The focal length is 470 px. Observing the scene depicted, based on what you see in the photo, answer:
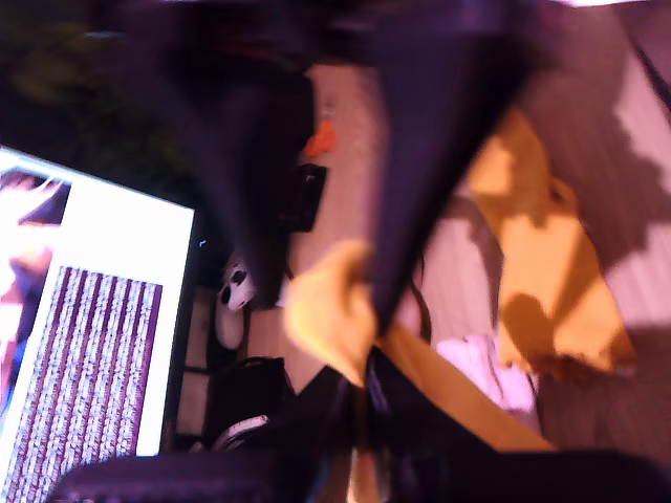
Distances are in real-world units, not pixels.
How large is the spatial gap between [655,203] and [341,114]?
16.37 inches

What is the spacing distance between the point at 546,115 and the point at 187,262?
16.38 inches

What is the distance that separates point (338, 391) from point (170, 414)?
0.461m

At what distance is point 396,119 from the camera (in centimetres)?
9.8

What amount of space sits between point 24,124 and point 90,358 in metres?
0.261

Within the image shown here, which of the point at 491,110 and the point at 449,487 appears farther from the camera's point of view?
the point at 491,110

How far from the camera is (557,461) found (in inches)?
2.19

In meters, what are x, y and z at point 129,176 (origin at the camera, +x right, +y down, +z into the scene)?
(-0.252, -0.096, 0.563)

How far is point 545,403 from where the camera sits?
0.326 m

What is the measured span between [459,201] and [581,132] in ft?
0.369

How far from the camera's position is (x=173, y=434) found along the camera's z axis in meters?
0.500

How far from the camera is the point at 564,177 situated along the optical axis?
1.192 feet

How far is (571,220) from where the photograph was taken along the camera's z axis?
316 millimetres

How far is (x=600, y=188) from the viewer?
1.115ft

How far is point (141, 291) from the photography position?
1.722ft

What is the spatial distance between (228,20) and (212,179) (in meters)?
0.043

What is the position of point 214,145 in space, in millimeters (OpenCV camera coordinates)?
(-35, -31, 131)

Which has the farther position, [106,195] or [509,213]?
[106,195]

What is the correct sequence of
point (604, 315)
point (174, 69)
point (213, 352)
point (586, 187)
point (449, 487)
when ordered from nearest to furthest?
point (449, 487) < point (174, 69) < point (604, 315) < point (586, 187) < point (213, 352)

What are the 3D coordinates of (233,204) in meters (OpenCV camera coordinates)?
(-0.032, -0.015, 0.137)

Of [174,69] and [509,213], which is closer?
[174,69]

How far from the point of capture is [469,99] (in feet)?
0.292

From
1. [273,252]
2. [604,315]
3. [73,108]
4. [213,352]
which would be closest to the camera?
[273,252]
